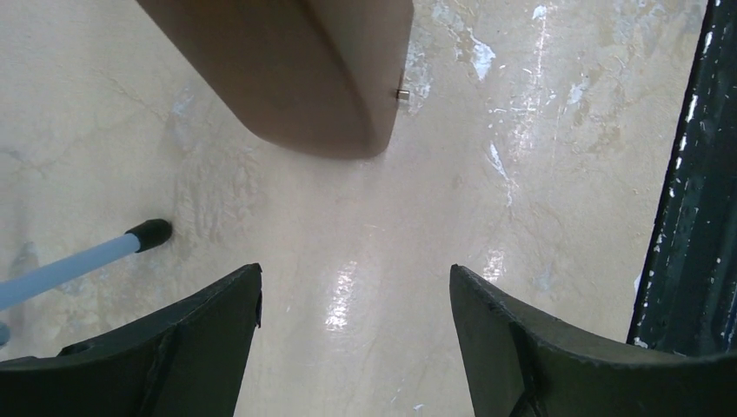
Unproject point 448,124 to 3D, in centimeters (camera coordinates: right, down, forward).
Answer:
(5.2, -6.1, 25.9)

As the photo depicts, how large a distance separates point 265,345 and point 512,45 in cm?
27.9

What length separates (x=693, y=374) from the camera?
0.041m

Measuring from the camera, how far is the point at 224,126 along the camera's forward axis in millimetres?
265

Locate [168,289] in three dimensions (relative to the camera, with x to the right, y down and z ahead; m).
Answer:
(-0.156, 0.059, 0.280)

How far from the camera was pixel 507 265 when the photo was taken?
0.883 ft

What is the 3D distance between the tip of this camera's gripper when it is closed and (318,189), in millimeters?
130

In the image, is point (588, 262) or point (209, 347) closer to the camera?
point (209, 347)

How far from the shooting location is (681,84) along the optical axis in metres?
0.250

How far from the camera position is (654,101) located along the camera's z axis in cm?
25.2

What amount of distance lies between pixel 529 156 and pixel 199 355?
238 mm

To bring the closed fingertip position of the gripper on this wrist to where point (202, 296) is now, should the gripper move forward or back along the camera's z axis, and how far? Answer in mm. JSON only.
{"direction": "back", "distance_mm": 42}

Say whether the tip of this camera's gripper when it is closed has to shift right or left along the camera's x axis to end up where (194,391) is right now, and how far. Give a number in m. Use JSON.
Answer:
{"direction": "left", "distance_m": 0.037}

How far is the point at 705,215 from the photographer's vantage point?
25.7 centimetres

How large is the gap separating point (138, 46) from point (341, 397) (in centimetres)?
29.6

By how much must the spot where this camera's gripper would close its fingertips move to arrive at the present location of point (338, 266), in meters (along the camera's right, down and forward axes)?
(-0.018, 0.016, 0.125)

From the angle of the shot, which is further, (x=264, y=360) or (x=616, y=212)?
(x=264, y=360)

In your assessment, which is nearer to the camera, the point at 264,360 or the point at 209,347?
the point at 209,347

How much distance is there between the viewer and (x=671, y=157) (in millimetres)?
255

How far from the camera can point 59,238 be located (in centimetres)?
27.8

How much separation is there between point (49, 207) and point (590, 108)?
398mm

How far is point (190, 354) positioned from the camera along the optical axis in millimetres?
89

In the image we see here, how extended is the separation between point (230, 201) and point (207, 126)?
0.184ft

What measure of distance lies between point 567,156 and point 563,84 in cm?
4.9

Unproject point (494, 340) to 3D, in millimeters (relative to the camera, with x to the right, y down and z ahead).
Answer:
(31, 34, 97)
